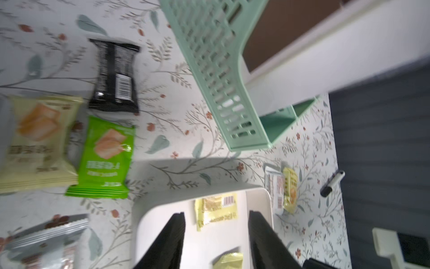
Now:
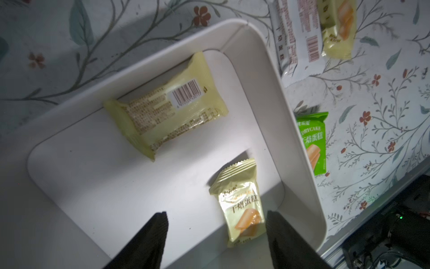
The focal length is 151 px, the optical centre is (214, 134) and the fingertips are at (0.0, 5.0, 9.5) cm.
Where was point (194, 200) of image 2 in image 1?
out of view
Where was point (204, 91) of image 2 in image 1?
[234, 202]
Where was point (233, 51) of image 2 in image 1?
[251, 192]
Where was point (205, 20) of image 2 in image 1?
[241, 169]
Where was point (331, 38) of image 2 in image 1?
[287, 201]
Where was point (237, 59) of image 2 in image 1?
[251, 194]
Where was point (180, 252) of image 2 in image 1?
out of view
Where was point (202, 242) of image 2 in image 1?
out of view
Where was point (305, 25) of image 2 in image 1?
[278, 191]
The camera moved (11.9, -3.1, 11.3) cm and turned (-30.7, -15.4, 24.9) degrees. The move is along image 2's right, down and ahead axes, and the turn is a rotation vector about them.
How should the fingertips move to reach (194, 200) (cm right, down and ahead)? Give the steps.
Same point in image 1: out of view, so can't triangulate
Depth ≈ 15.3 cm
Right of the camera ≈ -2.0 cm
Down from the camera ≈ 6.3 cm
Offset = (right, down, depth) − fingertips = (-2.0, 6.3, 15.3) − (0.0, 5.0, 9.5) = (-2.0, 1.3, 5.8) cm
Between the fingers? no
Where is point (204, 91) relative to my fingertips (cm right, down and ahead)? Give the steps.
Same point in image 1: (234, 202)
Lens distortion: small
Corrected for the turn = (234, 202) rotated by (30.7, 15.4, -24.9) degrees = (285, 97)
Disparity in x = 285 − 204 = 81 px
Pixels from centre = 285 − 214 = 71 px
Depth = (focal length × move right − pixels from centre × move ahead) ÷ disparity = (151 × 11.9 − 71 × 11.3) ÷ 81 = (1796.9 − 802.3) ÷ 81 = 994.6 ÷ 81 = 12.3 cm
Right of the camera ≈ -0.8 cm
Down from the camera ≈ -3.3 cm
Offset = (right, down, depth) − fingertips = (-0.8, -3.3, 12.3) − (0.0, 5.0, 9.5) = (-0.8, -8.3, 2.8) cm
Between the fingers? no
